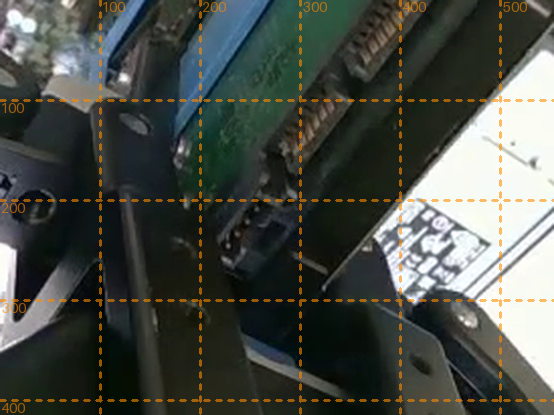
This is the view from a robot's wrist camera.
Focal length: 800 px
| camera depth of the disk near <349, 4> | 11 centimetres |
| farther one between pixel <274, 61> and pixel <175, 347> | Pixel <274, 61> |
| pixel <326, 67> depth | 11 centimetres |
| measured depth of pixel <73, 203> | 11 centimetres |
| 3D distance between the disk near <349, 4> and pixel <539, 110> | 27 centimetres |
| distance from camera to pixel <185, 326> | 8 centimetres |
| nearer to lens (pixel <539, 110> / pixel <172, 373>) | Pixel <172, 373> |
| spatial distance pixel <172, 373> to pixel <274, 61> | 6 centimetres |
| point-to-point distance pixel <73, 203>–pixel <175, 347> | 4 centimetres |
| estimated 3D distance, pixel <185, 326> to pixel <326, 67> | 4 centimetres |
